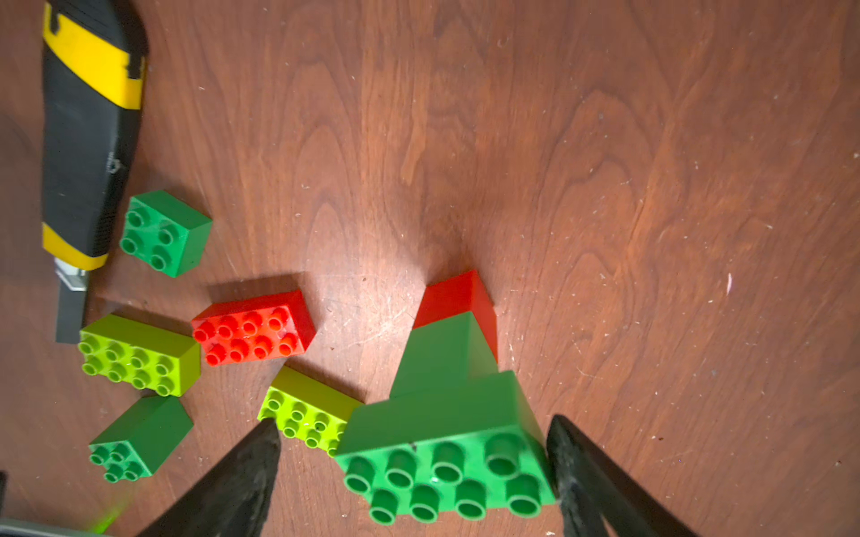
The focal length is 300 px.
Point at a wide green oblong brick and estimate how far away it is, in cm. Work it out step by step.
Pixel: (135, 444)
Edge pixels: (121, 415), (162, 462)
Size in pixels = √((162 − 121)² + (462 − 415)²) = 62 px
Physical size ≈ 4.1 cm
Distance = focal length × physical size ÷ size in pixels = 300 × 4.1 ÷ 62 = 19.8 cm
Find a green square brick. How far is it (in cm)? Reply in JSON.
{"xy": [165, 233], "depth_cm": 15.6}
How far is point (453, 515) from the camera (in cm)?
25.0
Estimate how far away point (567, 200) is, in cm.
15.9
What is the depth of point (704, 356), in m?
0.19
